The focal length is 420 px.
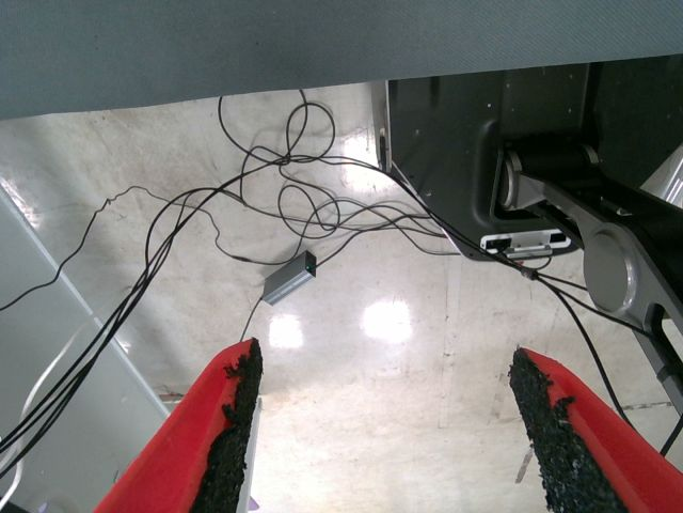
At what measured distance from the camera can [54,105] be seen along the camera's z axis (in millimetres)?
181

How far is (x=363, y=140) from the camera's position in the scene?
1133 mm

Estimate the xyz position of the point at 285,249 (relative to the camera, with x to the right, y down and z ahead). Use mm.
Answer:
(-209, -37, 1380)

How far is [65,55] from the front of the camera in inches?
6.66

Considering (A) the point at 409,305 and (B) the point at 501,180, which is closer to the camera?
(B) the point at 501,180

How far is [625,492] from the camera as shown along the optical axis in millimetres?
60

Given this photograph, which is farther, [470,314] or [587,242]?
[470,314]

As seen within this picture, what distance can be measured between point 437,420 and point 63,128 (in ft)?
6.676

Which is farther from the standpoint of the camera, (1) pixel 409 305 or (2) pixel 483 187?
(1) pixel 409 305

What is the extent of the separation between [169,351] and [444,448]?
5.398 ft

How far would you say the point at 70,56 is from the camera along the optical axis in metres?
0.169

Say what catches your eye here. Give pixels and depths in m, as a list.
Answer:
- pale floor (407,385): 1.956 m

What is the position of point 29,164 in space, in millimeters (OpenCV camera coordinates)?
(-893, -270, 1147)

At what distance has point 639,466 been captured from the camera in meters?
0.063

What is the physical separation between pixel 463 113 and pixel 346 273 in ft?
2.545

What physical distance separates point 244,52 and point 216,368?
0.141 metres

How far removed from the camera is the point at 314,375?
188.3cm

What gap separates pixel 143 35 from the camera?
0.166 m
